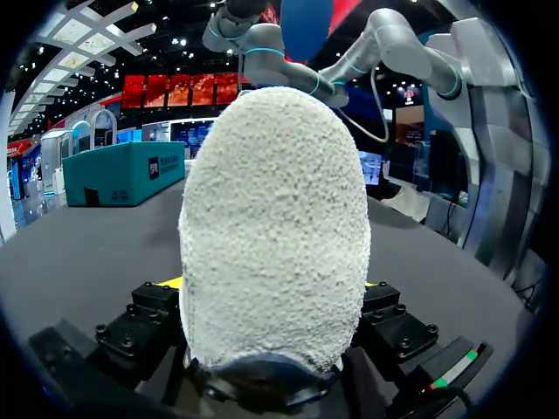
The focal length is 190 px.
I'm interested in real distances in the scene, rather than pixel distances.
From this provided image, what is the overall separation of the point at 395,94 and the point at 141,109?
290.69 inches

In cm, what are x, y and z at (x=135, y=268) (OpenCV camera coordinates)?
(-14.7, 6.3, 14.9)

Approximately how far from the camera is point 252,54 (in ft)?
1.053

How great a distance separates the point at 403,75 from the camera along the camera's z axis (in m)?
2.976

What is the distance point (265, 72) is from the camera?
357 millimetres

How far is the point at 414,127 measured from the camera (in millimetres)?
3082

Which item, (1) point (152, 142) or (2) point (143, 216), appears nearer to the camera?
(2) point (143, 216)

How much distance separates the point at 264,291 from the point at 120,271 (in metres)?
0.191

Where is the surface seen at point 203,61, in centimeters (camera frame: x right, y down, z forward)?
(-214.2, -448.2, 397.6)

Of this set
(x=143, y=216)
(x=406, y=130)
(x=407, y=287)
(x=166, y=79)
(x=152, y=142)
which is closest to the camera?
(x=407, y=287)

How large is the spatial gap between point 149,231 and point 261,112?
263 mm

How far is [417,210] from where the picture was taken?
57.83 inches

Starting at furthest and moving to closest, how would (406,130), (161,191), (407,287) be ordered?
(406,130) → (161,191) → (407,287)

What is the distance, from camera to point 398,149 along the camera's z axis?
3.669 metres

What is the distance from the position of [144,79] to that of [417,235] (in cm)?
674.4

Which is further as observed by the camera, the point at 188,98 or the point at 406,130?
the point at 188,98

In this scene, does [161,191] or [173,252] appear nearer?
[173,252]

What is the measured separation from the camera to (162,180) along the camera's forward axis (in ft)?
1.508

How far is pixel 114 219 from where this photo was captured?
0.253m

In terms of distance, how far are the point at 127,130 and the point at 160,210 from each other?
6158 mm

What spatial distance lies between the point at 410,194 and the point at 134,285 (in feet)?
7.330

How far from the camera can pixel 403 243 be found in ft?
0.757

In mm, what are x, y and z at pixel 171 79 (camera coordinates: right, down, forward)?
(-3079, -3902, 3930)
